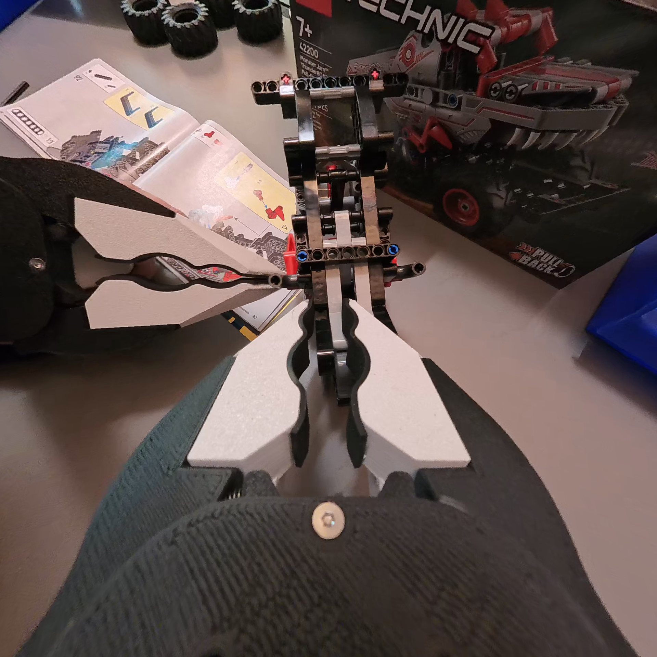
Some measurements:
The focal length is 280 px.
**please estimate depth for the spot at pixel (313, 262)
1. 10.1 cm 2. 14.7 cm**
2.

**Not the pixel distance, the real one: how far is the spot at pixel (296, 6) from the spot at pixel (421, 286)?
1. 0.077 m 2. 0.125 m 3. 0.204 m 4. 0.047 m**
3.

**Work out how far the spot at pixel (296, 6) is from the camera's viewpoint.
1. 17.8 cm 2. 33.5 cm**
1.

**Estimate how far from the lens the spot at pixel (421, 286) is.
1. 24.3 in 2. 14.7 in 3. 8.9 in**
3.

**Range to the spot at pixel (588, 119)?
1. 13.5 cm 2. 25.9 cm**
1.

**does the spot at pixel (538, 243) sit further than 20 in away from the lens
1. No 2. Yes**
1.

